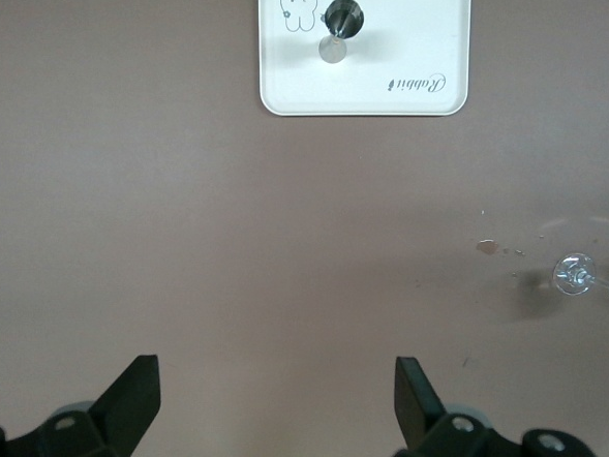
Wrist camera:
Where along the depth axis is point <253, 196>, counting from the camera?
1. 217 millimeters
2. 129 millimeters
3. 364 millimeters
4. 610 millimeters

4

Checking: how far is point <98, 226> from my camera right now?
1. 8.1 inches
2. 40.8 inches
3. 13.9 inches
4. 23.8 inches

4

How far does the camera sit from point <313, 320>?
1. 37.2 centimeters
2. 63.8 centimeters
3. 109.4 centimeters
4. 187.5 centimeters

2

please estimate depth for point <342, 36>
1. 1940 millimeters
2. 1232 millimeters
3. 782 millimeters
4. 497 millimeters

4

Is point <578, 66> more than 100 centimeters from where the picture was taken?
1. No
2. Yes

1

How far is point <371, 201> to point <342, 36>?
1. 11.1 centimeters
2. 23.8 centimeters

2

